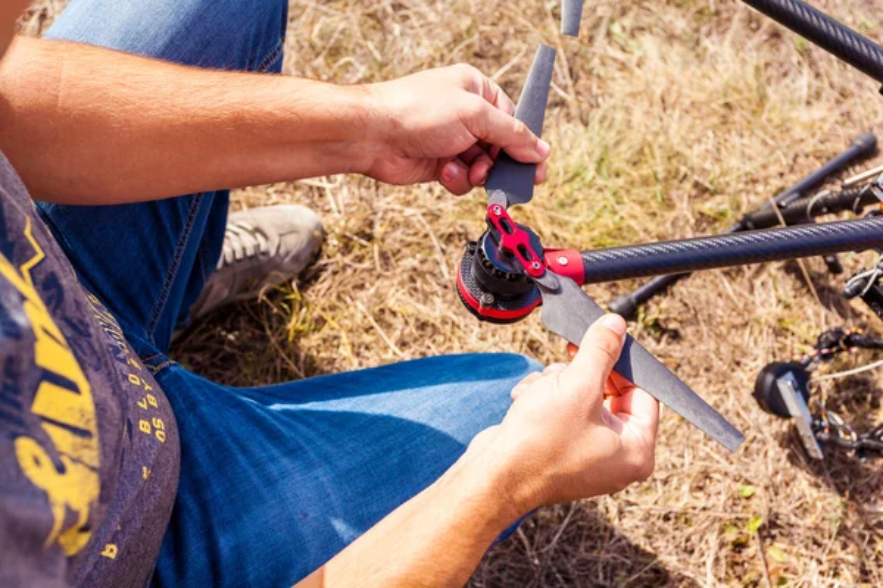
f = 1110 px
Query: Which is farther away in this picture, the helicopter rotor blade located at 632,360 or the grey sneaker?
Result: grey sneaker
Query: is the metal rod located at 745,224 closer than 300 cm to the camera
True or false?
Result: True
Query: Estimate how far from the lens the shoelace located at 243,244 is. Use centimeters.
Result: 124.6
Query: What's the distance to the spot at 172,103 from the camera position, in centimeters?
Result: 91.8
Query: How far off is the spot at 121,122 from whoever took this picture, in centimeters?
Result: 90.7
